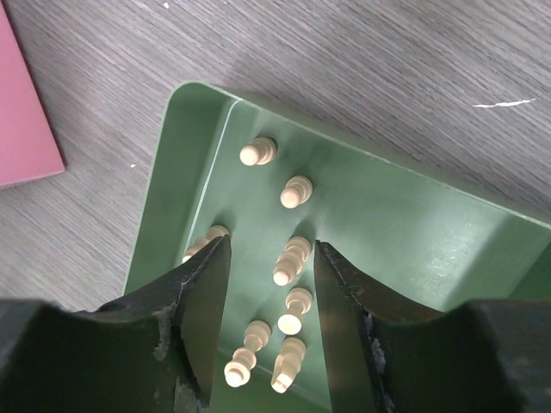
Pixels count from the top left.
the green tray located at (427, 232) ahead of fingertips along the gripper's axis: 2.6 centimetres
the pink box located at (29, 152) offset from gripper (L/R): left: 15.8 centimetres
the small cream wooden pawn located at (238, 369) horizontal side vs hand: left
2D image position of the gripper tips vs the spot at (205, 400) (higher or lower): higher
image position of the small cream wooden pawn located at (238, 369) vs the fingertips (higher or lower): lower
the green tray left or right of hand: right
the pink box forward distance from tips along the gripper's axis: 8.3 centimetres
